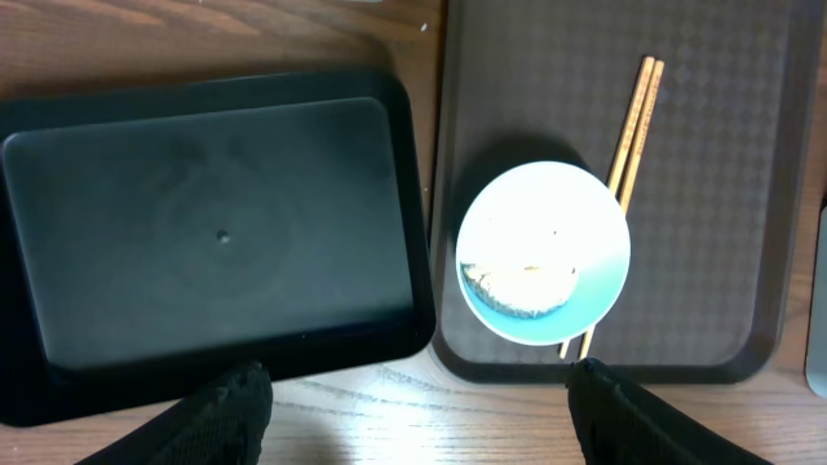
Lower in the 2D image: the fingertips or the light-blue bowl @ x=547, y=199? the fingertips
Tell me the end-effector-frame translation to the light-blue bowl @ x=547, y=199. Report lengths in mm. right by 93 mm; down by 37 mm; forward by 209 mm
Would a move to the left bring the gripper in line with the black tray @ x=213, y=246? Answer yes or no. yes
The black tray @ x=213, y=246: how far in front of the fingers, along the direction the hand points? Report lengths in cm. 18.6 cm
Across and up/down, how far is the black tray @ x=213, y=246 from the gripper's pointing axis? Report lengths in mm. left by 140 mm; down by 63 mm
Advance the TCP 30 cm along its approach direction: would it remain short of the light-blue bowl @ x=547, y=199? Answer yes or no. no
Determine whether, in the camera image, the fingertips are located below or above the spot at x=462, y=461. above
